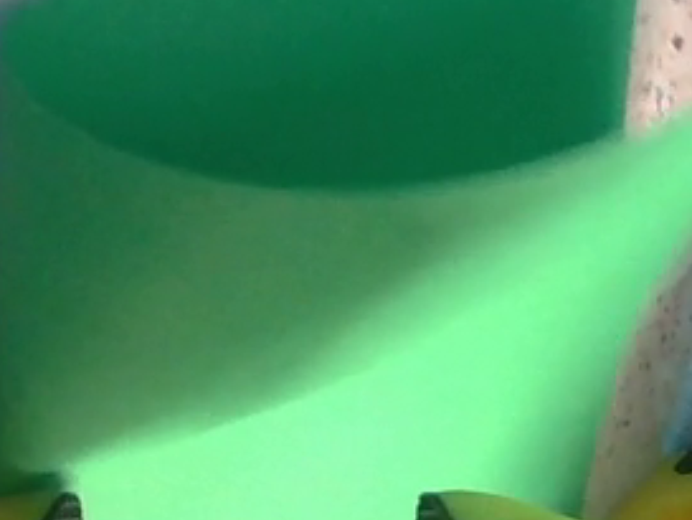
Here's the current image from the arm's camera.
At what distance from the camera does point (214, 221) appear? Answer: The camera is 8.9 cm from point (214, 221).
Find the depth of point (533, 130). Answer: I'd say 12.2 cm.
Tell me how far into the scene point (566, 325) sits, measured from the camera. Answer: That's 14.2 cm.
